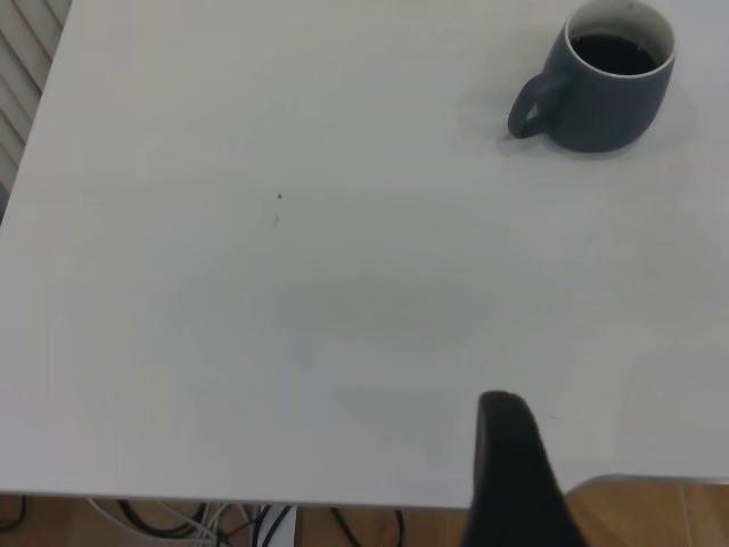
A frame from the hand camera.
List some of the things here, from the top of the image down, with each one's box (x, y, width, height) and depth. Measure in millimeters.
- dark gray mug: [508, 0, 167, 152]; 513 mm
- black cable: [0, 496, 27, 37]; 1746 mm

